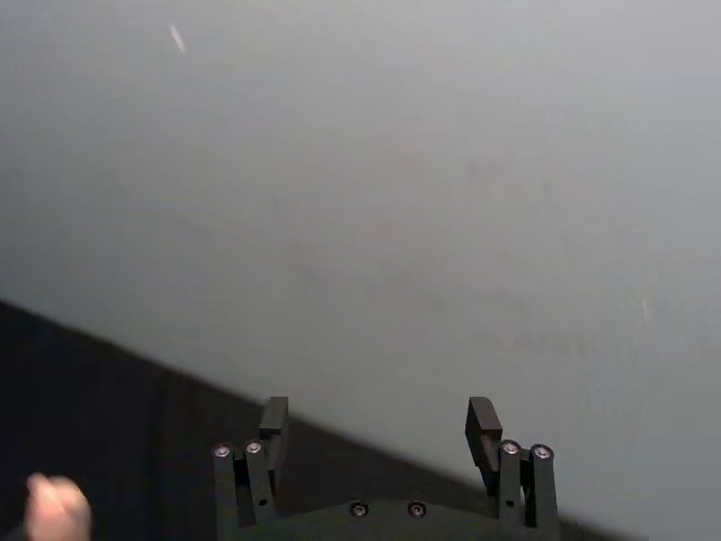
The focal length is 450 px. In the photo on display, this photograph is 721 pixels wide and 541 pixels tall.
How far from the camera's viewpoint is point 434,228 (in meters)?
0.380

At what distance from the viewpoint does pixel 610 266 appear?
0.338 m

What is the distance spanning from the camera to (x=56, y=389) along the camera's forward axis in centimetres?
48.2

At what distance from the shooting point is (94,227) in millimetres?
536

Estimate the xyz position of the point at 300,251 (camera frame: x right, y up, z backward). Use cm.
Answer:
(-5.7, 1.9, -43.6)

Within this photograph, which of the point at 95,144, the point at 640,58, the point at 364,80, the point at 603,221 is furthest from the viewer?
the point at 95,144

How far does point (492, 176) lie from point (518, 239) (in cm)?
5.5

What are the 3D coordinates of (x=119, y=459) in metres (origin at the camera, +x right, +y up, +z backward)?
(-0.221, -0.175, -0.408)

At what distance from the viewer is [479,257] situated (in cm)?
37.3

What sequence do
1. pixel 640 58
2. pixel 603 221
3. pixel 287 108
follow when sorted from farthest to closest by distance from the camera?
pixel 287 108
pixel 603 221
pixel 640 58

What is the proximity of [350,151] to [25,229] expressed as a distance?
0.481 metres

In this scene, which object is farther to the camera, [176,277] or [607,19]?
[176,277]

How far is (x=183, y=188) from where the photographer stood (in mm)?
470

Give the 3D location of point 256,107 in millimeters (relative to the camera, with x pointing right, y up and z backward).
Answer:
(-95, 152, -413)

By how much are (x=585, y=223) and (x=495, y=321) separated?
10.7 cm

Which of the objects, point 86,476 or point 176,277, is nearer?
point 86,476

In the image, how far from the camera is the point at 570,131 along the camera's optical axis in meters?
0.324

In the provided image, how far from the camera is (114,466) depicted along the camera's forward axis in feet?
1.317

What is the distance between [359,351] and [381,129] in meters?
0.210

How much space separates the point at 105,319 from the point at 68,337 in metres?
0.055

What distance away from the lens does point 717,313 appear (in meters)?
0.321

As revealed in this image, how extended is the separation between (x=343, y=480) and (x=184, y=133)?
37.7cm
